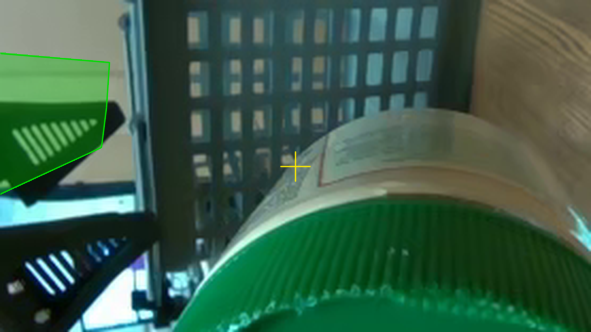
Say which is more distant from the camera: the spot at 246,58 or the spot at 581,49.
the spot at 246,58
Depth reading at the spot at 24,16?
1433 millimeters
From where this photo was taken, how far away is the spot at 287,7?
502 millimeters
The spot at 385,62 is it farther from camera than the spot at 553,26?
yes
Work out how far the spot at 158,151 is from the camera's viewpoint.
515 millimeters
